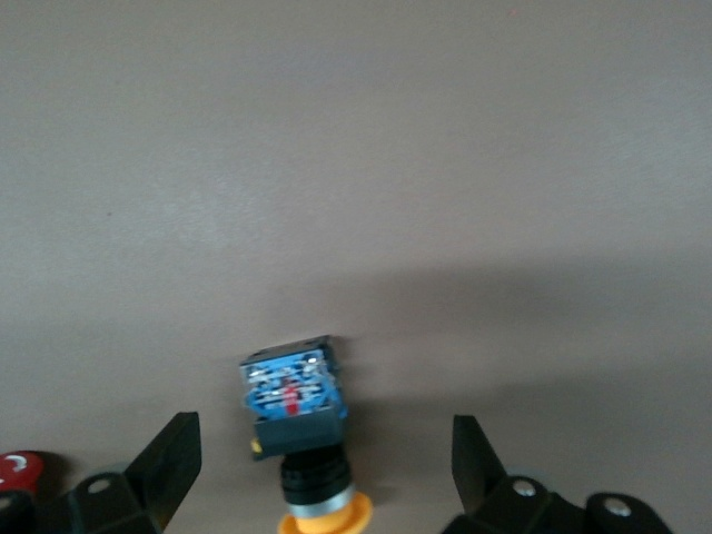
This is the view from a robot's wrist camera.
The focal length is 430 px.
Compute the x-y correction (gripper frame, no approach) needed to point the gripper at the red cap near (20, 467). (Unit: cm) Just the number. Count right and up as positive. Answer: [-14, -3]
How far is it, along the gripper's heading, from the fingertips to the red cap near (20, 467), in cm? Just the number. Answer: 3
